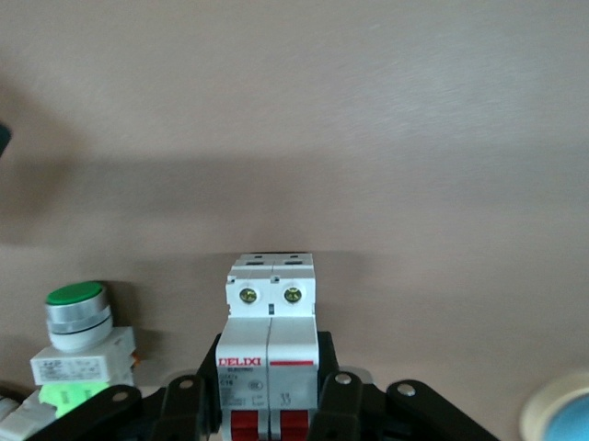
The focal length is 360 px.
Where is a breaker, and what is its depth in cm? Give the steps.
Position in the image: (269, 346)
Edges: (217, 347), (317, 347)
Apparent size = 317 - 217 = 100 px
Real size ≈ 3.6 cm
Depth = focal length * real size / apparent size = 360 * 3.6 / 100 = 13.0 cm
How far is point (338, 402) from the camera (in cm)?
10.3
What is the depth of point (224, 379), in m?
0.125
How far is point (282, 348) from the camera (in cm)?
12.6
